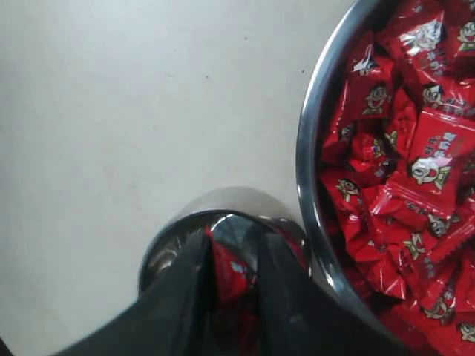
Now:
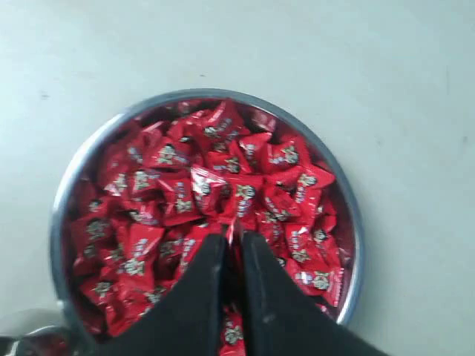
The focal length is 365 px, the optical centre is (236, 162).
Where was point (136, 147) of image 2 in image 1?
out of view
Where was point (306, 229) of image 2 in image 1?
out of view
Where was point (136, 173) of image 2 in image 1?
[466, 21]
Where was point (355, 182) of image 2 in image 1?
out of view
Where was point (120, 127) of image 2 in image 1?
out of view
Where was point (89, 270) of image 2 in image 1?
[332, 159]
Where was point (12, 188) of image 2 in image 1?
[243, 20]
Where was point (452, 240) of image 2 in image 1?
out of view
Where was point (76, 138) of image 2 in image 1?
out of view
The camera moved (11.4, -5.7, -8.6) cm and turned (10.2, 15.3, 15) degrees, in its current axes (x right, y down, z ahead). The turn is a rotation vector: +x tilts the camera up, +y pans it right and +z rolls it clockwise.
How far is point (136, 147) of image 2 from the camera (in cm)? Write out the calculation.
Same point in image 1: out of view, so can't triangulate
Estimated depth ≈ 28.1 cm
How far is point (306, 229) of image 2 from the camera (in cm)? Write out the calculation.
Same point in image 1: out of view, so can't triangulate
Estimated depth ≈ 30.0 cm
